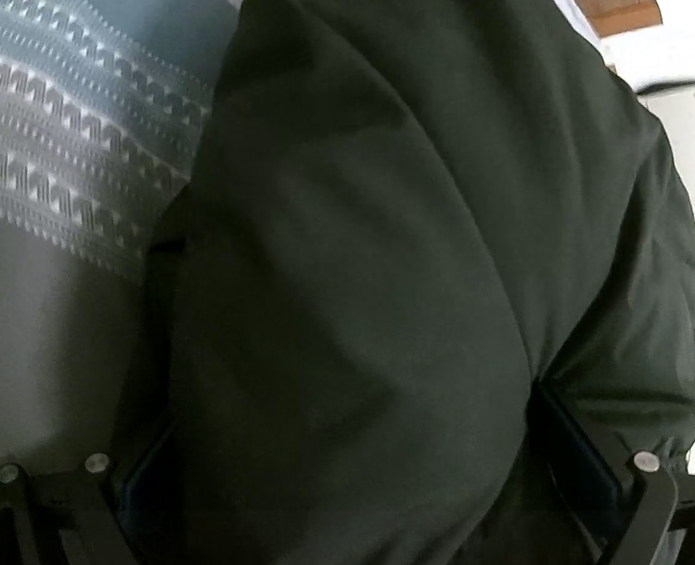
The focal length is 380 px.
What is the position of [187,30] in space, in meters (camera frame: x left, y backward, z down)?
(0.060, -0.104, -0.090)

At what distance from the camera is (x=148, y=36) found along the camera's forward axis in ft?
0.30

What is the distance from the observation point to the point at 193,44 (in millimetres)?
106

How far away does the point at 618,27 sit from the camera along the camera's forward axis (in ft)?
3.04

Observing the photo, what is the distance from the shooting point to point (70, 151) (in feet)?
0.26

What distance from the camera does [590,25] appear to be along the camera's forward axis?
83.7 cm

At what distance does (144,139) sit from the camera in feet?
0.32

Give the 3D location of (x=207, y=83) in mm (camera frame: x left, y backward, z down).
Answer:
(50, -112, -69)

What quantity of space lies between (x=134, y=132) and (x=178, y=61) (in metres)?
0.03

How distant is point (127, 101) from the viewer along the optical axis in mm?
91

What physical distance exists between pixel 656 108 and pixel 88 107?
2.09 metres

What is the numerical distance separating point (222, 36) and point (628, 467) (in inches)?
7.18

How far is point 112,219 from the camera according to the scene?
0.09 meters

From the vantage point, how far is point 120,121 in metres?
0.09

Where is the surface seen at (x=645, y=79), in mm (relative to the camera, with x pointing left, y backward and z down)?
(-1421, -1171, -981)
